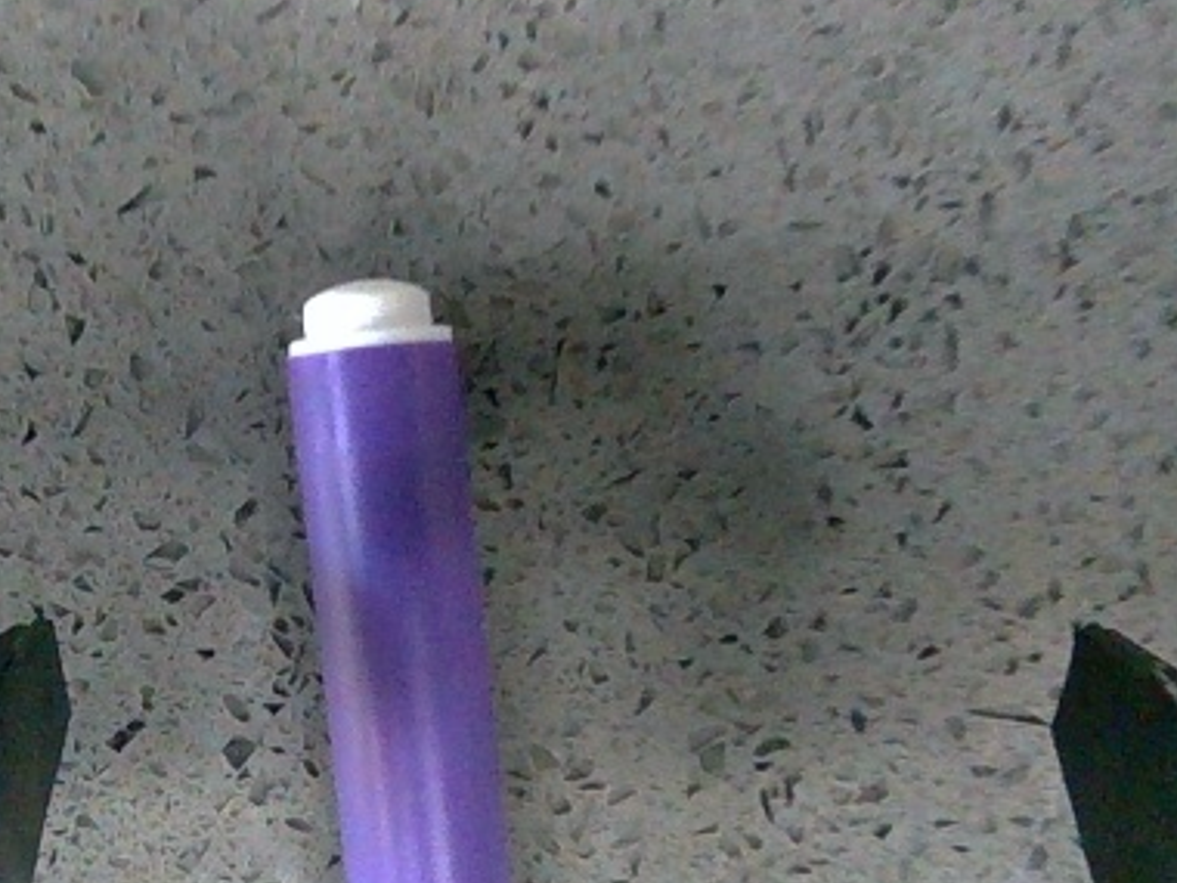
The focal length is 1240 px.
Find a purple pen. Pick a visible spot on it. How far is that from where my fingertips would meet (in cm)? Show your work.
Where the fingertips would meet: pixel (548, 675), depth ≈ 10.2 cm
Purple pen: pixel (373, 373), depth ≈ 10.7 cm
Forward = object depth - fingertip depth = 10.7 - 10.2 = 0.5 cm
Right of the fingertips ≈ -1.5 cm
Down from the fingertips ≈ -2.5 cm
Distance = √(forward² + right² + down²) = √(0.5² + (-1.5)² + (-2.5)²) = 3.0 cm
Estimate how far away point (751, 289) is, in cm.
12.3
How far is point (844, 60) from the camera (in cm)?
12.3
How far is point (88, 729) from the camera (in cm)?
12.0
